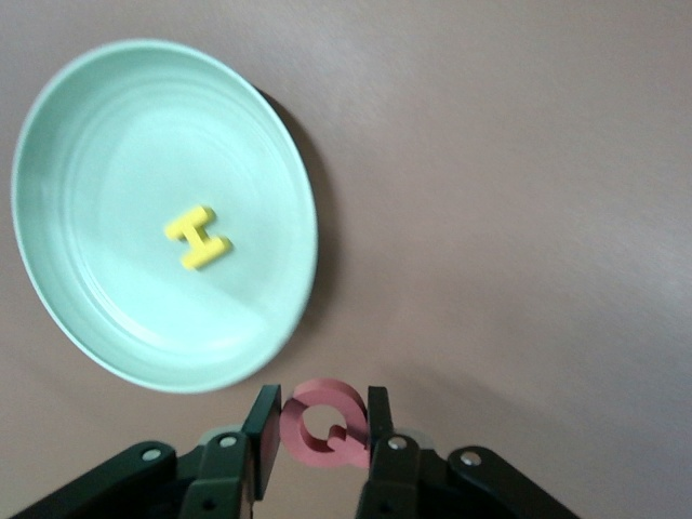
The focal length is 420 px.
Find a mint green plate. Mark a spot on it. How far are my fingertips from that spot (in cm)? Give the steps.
Where the fingertips would meet: at (323, 422), depth ~ 16.4 cm
Mint green plate: at (147, 130), depth ~ 25.2 cm
Forward = object depth - fingertip depth = 25.2 - 16.4 = 8.8 cm
Right of the fingertips ~ -11.2 cm
Down from the fingertips ~ -14.3 cm
Total distance = sqrt(forward**2 + right**2 + down**2) = sqrt(8.8**2 + (-11.2)**2 + (-14.3)**2) = 20.2 cm
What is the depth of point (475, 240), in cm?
22.3
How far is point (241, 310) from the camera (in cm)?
25.6
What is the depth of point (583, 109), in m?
0.200
